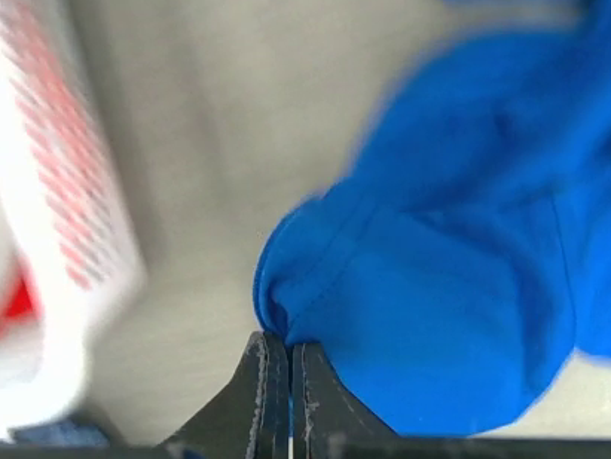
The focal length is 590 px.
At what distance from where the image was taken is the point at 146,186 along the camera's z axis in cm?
32.6

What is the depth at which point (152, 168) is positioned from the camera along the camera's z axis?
1.058 ft

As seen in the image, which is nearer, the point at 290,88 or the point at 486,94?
the point at 486,94

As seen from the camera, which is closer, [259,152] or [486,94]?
[486,94]

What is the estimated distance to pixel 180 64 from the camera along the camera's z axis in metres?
0.308

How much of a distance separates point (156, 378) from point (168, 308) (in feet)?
0.152

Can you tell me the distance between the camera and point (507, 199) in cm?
21.8

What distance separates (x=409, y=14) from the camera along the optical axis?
0.265 m

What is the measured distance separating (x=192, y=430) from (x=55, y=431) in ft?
0.997

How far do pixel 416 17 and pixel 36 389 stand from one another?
22.9cm

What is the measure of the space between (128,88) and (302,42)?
10.2 centimetres

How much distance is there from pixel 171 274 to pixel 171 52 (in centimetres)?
11.9

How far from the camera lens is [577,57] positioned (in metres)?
0.226

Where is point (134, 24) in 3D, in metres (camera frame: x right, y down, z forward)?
(-0.090, -0.107, 0.313)

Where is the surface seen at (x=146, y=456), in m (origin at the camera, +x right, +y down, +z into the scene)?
(-0.009, 0.013, 0.033)

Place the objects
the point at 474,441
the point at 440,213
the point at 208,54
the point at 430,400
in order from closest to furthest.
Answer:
1. the point at 474,441
2. the point at 430,400
3. the point at 440,213
4. the point at 208,54

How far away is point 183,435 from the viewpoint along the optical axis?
82 millimetres

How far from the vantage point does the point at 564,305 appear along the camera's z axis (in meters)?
0.201

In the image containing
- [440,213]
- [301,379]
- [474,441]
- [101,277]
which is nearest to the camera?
[474,441]

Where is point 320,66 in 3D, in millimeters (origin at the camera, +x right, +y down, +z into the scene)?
(7, -77, 282)

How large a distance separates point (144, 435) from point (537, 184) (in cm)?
27.4

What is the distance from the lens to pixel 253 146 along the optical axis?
0.301m

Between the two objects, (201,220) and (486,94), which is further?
(201,220)
